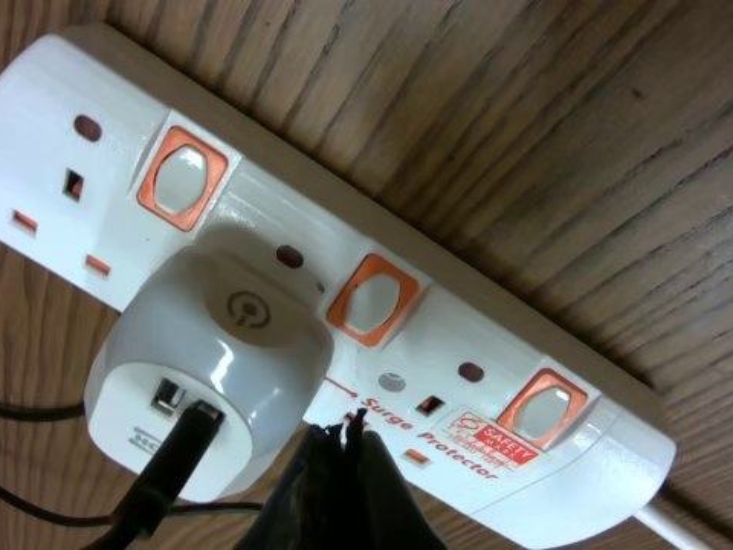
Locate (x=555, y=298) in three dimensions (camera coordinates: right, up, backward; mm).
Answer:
(52, -7, -138)

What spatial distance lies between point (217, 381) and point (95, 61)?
0.07m

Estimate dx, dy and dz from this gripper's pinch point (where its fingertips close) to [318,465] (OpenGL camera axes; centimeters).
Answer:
(-0.4, 0.6, 2.0)

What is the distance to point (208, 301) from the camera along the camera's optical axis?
0.321 feet

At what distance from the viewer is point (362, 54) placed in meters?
0.11

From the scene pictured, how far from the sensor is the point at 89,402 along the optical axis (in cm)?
11.7

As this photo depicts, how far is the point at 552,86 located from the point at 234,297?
8.2cm

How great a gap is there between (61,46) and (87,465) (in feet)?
0.76

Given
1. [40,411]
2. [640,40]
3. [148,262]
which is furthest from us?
[40,411]

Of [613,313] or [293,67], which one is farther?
[613,313]

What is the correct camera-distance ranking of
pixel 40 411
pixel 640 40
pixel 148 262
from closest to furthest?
pixel 640 40, pixel 148 262, pixel 40 411

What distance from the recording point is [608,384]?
134 mm

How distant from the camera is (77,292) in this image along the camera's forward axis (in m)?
0.18

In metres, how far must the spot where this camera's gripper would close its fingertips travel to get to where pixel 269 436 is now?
0.02

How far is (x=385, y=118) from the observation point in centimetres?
11.9

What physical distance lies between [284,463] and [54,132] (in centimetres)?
15.9

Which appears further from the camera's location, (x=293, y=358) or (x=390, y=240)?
(x=390, y=240)

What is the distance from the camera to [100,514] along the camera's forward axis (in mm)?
295

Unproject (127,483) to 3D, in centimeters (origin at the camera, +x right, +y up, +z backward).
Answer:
(-12.9, -11.2, -26.2)

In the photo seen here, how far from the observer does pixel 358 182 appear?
0.428 ft

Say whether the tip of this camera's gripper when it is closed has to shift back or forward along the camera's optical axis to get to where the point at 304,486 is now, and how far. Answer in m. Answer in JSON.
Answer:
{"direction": "back", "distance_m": 0.027}

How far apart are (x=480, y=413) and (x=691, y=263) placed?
0.07 metres

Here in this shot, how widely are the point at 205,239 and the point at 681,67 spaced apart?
0.11 m

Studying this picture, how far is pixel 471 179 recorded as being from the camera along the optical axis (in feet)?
0.41

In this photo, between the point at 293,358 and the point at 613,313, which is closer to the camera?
the point at 293,358

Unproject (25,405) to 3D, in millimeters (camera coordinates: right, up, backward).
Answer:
(-169, -64, -238)

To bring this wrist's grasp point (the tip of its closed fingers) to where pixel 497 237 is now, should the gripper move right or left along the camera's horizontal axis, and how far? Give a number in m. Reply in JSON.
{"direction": "right", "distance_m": 0.037}
